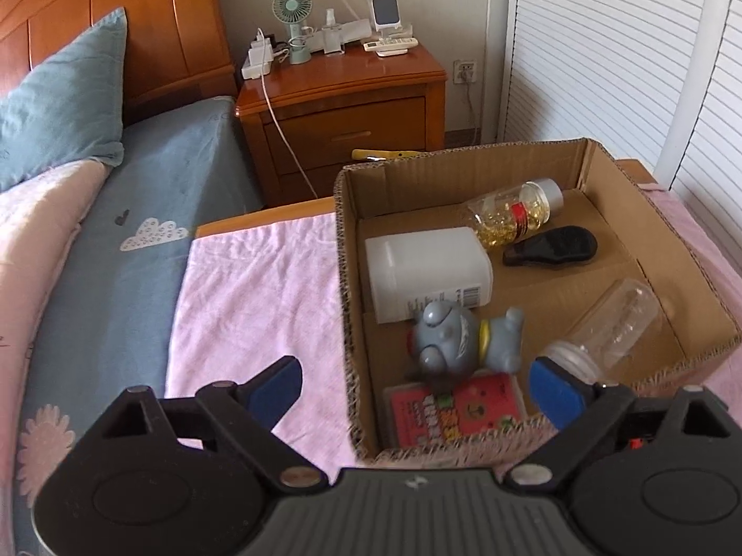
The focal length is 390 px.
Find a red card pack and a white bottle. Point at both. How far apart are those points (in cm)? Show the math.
Red card pack: pixel (457, 412), depth ≈ 23.1 cm
White bottle: pixel (429, 271), depth ≈ 26.1 cm
Gap across the image ≈ 9.0 cm
Depth gap = 26.1 − 23.1 = 3.0 cm
Straight-line distance = √(gap across the image² + depth gap²) = √(9.0² + 3.0²) = 9.5 cm
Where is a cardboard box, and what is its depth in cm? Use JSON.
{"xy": [678, 242], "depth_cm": 24.8}
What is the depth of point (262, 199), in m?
0.932
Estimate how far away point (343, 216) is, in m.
0.287
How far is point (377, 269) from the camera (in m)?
0.259
